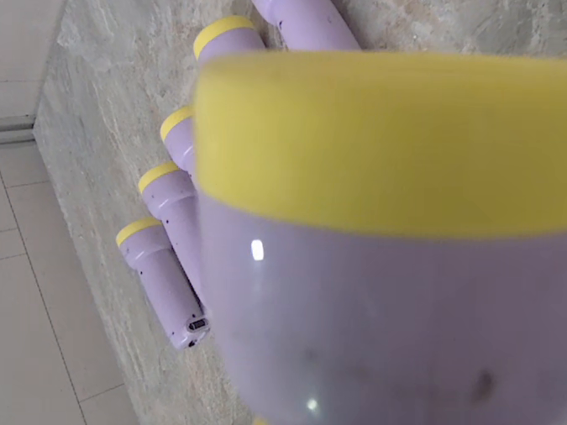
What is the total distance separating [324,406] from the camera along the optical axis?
0.185 feet

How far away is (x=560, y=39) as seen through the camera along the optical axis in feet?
0.786

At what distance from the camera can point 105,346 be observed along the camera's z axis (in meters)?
0.901

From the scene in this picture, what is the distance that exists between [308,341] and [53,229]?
3.131 feet

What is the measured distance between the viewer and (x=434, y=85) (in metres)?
0.049

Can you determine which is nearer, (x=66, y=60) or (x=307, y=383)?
(x=307, y=383)

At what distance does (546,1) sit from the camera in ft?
0.794

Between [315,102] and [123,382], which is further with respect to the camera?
[123,382]

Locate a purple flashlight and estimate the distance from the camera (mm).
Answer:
[413, 341], 52 mm

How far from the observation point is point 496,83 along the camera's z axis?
48 mm

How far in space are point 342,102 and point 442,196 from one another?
1.2 cm

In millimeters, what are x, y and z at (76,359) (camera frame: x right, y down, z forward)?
(-285, 197, 879)

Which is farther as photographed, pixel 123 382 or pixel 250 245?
pixel 123 382

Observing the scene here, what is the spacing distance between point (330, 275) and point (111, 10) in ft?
2.053

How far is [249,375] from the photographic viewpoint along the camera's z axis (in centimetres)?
6.2

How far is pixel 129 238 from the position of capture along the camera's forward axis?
0.582 meters

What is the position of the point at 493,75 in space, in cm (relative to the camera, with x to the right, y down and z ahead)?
(1.9, -1.2, 4.9)

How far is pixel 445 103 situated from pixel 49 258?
0.948 metres
